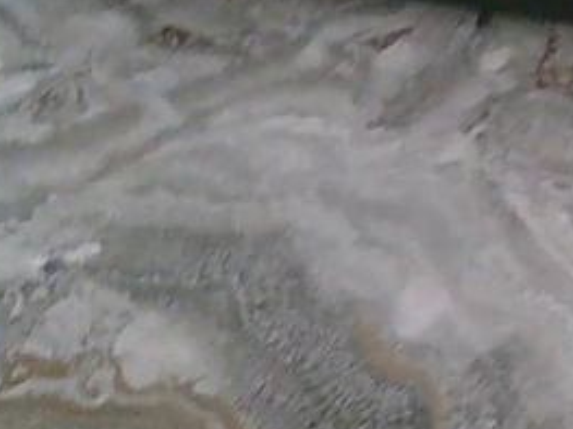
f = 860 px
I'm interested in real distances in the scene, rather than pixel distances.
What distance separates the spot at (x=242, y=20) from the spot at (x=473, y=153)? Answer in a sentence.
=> The Euclidean distance from the spot at (x=242, y=20) to the spot at (x=473, y=153) measures 0.073 metres.
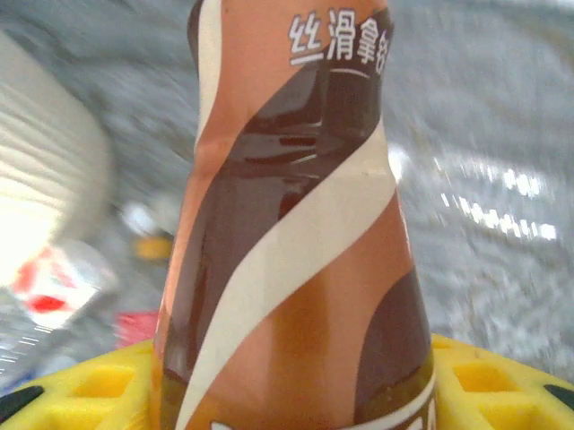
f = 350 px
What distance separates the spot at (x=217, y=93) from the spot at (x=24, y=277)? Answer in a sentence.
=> The Euclidean distance from the spot at (x=217, y=93) to the spot at (x=24, y=277) measures 0.310 metres.
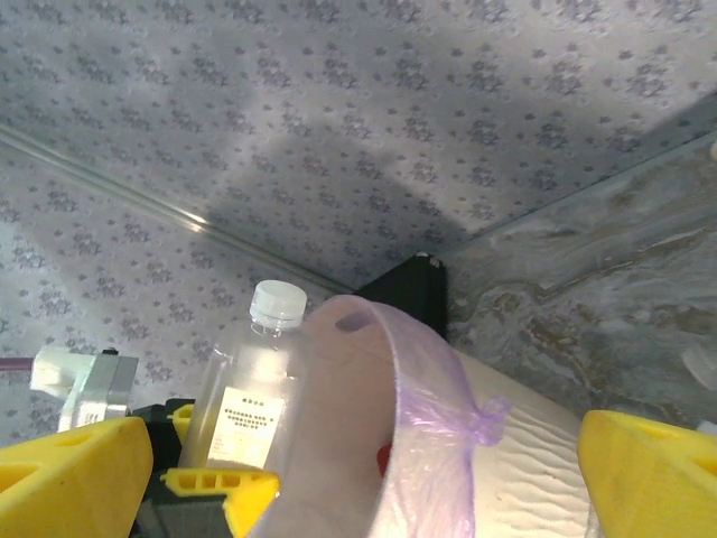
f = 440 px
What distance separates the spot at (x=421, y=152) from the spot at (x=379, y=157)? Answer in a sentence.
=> The Euclidean distance from the spot at (x=421, y=152) to the spot at (x=379, y=157) measures 0.065 metres.
